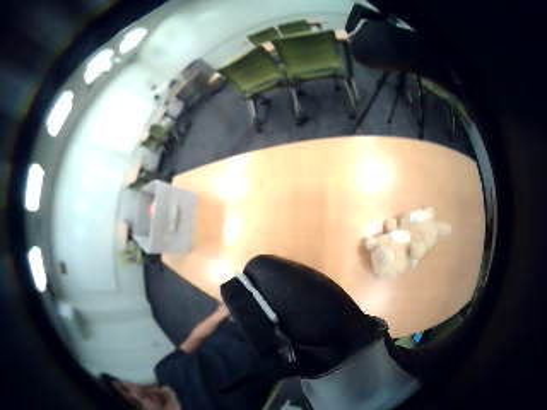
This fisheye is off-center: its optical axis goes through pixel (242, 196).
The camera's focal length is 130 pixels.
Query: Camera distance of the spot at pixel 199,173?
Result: 53.4 centimeters
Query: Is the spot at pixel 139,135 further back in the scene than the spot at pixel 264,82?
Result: yes
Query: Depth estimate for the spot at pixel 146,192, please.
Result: 55.4 centimeters
